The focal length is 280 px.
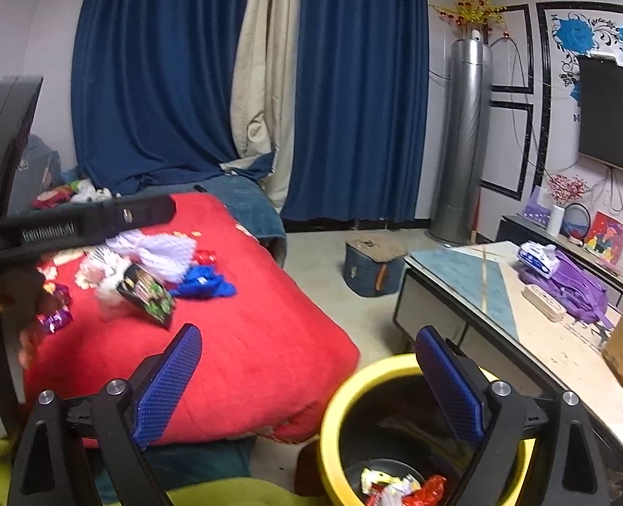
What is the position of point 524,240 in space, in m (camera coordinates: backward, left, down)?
(-1.395, -1.333, -0.075)

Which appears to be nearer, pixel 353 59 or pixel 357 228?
pixel 353 59

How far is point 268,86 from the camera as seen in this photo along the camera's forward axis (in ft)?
5.17

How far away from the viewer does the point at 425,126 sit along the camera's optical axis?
199.4cm

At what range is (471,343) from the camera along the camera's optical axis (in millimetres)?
628

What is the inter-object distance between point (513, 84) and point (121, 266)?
8.701ft

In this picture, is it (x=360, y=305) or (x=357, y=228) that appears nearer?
(x=360, y=305)

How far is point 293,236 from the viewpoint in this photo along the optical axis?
2107mm

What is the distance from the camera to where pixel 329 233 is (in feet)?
7.21

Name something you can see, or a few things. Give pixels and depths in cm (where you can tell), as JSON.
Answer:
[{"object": "coffee table", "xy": [563, 350]}, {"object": "tower air conditioner", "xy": [462, 144], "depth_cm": 188.5}, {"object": "purple bag", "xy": [573, 285]}, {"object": "blue stool box", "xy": [370, 263], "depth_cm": 133.9}, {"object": "yellow-rimmed bin", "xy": [343, 391], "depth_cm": 29.7}]

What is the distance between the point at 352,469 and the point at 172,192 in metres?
1.38

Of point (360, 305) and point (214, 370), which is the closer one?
point (214, 370)

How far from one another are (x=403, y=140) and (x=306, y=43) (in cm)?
104.7

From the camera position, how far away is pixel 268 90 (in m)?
1.58

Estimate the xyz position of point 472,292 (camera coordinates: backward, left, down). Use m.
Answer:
(-0.683, -0.447, 0.109)

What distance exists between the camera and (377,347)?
1.08 meters

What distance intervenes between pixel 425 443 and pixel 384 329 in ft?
2.69

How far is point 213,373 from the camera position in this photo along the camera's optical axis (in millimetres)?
232
